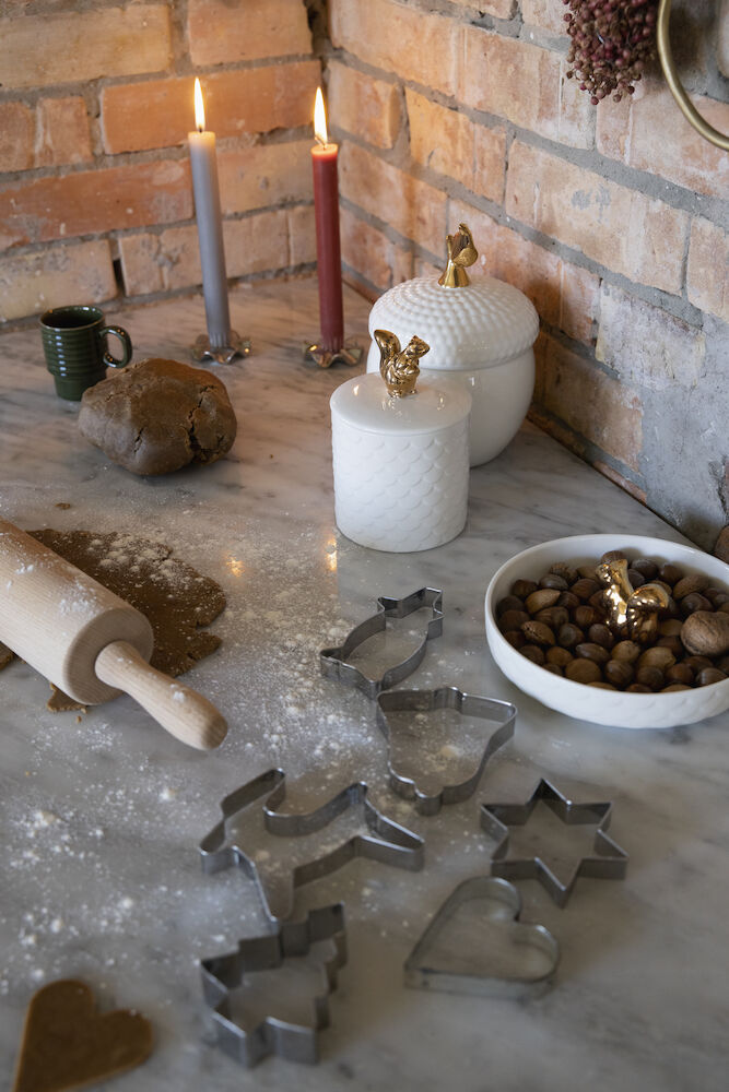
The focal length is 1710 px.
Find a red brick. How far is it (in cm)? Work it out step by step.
Pixel: (222, 105)
Endpoints: (102, 122), (316, 87)
Size in the image = √((316 − 102)² + (122 − 87)²) = 217 px
True size ≈ 19.1 cm
Distance = focal length × true size / size in the image = 1710 × 19.1 / 217 = 150.5 cm
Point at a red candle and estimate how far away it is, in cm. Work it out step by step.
Pixel: (327, 232)
Endpoints: (320, 87), (333, 352)
Size in the image = √((333 − 320)² + (352 − 87)²) = 265 px
True size ≈ 21.6 cm
Distance = focal length × true size / size in the image = 1710 × 21.6 / 265 = 139.4 cm
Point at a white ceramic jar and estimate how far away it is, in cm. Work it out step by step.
Pixel: (470, 347)
Endpoints: (415, 277), (522, 419)
Size in the image = √((522 − 415)² + (419 − 277)²) = 178 px
True size ≈ 12.9 cm
Distance = focal length × true size / size in the image = 1710 × 12.9 / 178 = 123.9 cm
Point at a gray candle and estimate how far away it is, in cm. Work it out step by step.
Pixel: (210, 225)
Endpoints: (197, 81), (221, 347)
Size in the image = √((221 − 197)² + (347 − 81)²) = 267 px
True size ≈ 22.4 cm
Distance = focal length × true size / size in the image = 1710 × 22.4 / 267 = 143.5 cm
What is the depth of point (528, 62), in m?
1.243
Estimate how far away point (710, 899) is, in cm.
96.6
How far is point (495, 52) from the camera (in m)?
1.277
